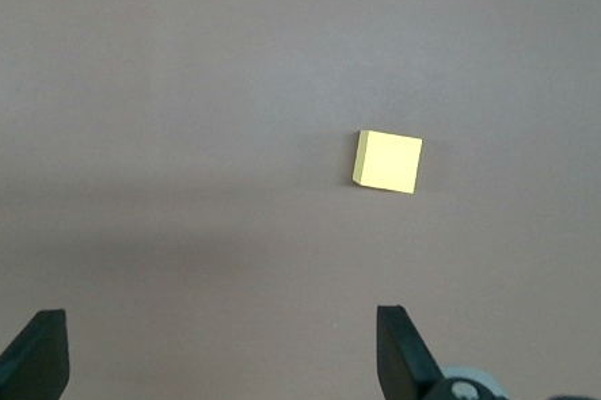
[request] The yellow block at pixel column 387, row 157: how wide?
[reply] 0.066 meters, roughly.
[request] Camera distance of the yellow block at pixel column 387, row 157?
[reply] Roughly 0.587 meters.
